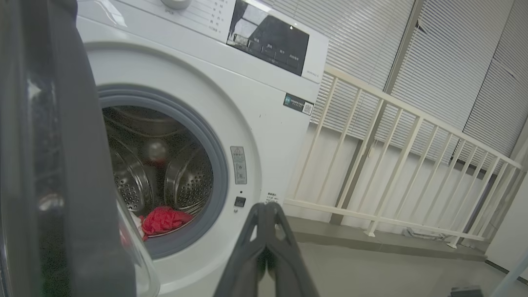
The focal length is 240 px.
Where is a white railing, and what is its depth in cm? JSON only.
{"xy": [457, 194], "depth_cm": 207.7}
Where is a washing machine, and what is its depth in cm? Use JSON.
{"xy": [162, 94], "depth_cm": 39.2}
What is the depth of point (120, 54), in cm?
34.7
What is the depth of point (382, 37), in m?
1.391
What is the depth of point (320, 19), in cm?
124.7
